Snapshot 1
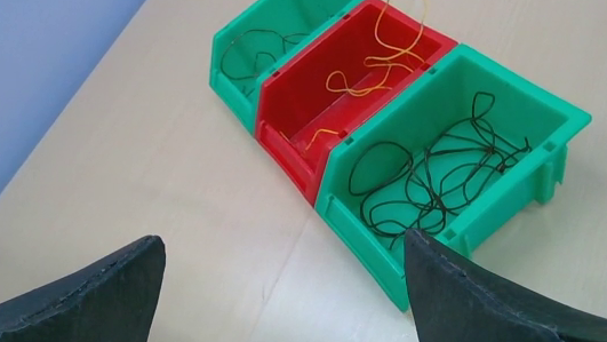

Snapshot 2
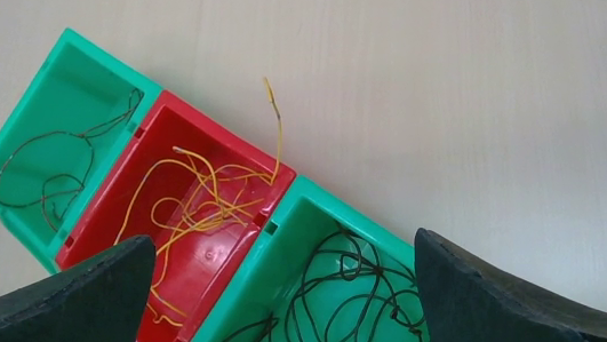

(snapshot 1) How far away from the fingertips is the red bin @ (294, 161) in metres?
0.272
